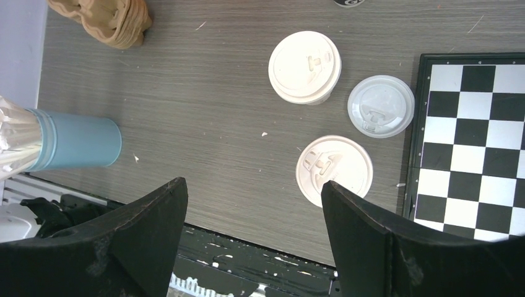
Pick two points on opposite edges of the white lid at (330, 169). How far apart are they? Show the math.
True span ≈ 8.9 cm
Opposite edges: (295, 178), (371, 160)
Span in the image = √((371 − 295)² + (178 − 160)²) = 78 px
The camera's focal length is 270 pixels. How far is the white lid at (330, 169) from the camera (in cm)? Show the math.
Depth = focal length × true span / span in the image = 270 × 8.9 / 78 = 30.8 cm
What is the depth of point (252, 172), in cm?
47.1
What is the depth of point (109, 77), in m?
0.575
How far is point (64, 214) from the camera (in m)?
0.513
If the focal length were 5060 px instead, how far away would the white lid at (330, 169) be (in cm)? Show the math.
Depth = focal length × true span / span in the image = 5060 × 8.9 / 78 = 577.4 cm
